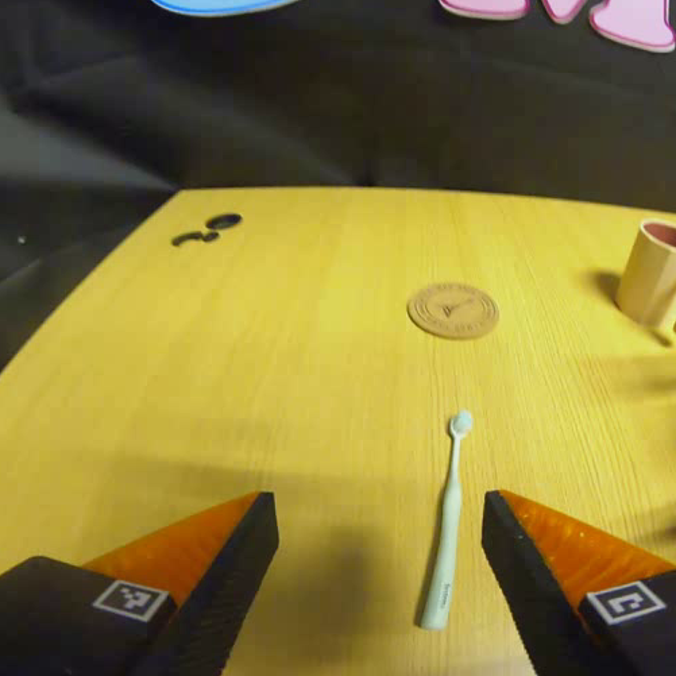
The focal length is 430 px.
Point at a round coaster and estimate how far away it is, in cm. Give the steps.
Pixel: (454, 311)
Edge pixels: (408, 311), (498, 311)
Size in pixels = 498 - 408 = 90 px
Real size ≈ 9.1 cm
Depth = focal length * real size / size in pixels = 430 * 9.1 / 90 = 43.5 cm
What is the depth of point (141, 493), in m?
0.24
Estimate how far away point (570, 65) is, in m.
0.47
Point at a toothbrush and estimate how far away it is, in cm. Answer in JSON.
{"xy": [435, 614], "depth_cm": 17.7}
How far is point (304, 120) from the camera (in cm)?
56.0
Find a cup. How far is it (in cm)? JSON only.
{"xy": [669, 281], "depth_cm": 36.1}
